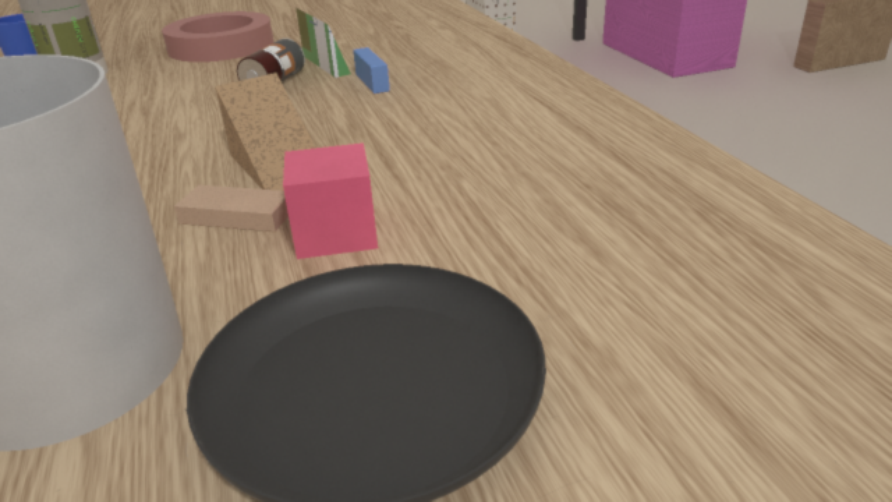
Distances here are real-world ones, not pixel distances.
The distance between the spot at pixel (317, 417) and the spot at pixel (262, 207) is 6.5 in.
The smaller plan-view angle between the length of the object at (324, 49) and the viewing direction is 28 deg.
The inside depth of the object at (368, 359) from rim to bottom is 0.6 in.
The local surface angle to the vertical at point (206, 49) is 0 deg.
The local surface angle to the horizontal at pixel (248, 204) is 2 deg.
